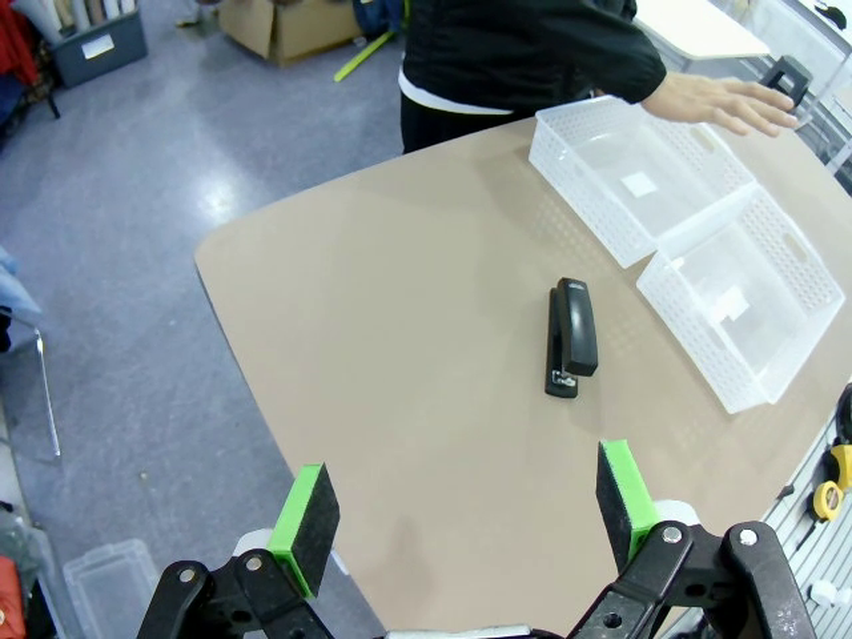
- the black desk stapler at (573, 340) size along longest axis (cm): 11.7
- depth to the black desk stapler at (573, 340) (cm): 42.5
